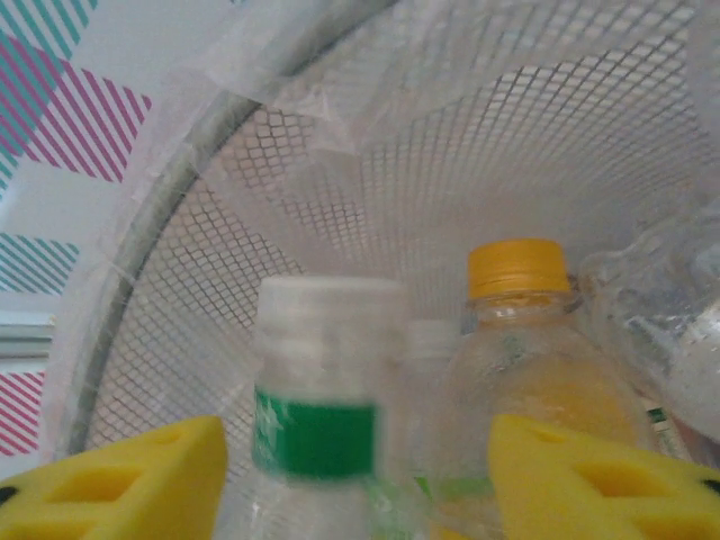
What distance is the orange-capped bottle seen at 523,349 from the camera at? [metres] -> 0.128 m
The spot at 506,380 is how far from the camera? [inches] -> 4.9 in
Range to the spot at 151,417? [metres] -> 0.148 m
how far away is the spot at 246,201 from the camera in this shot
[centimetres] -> 13.2 cm
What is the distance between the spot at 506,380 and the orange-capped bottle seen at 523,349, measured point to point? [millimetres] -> 10 mm
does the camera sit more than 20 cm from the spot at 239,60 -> no
